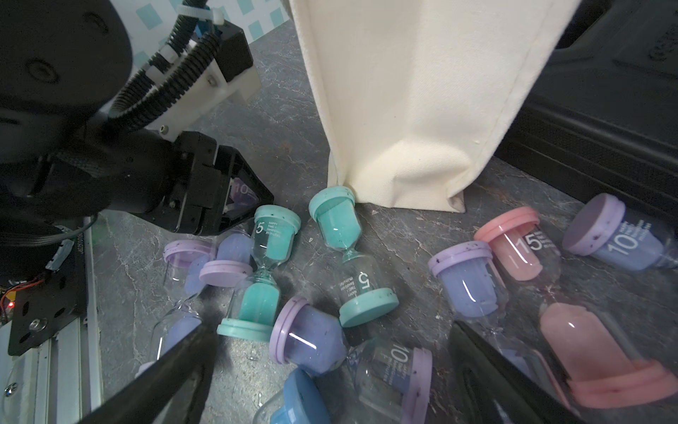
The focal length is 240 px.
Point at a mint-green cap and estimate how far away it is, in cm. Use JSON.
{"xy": [375, 302], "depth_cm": 15.7}
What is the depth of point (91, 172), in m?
0.126
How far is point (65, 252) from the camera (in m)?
0.279
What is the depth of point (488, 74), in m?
0.120
